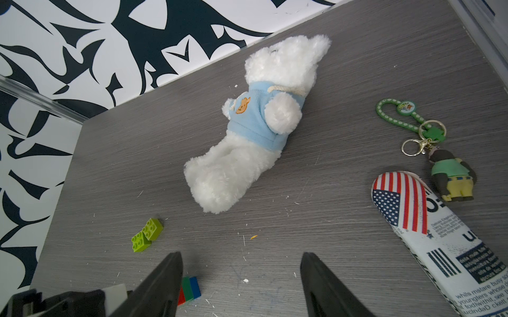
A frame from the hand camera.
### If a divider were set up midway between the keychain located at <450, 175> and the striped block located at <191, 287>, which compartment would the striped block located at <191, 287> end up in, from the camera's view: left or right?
Left.

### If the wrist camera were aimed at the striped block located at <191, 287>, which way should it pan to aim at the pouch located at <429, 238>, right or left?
Right.

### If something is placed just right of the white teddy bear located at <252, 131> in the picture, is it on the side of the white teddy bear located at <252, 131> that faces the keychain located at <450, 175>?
Yes.

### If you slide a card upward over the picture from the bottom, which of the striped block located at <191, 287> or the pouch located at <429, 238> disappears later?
The pouch.

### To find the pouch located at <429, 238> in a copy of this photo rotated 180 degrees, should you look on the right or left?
Left.

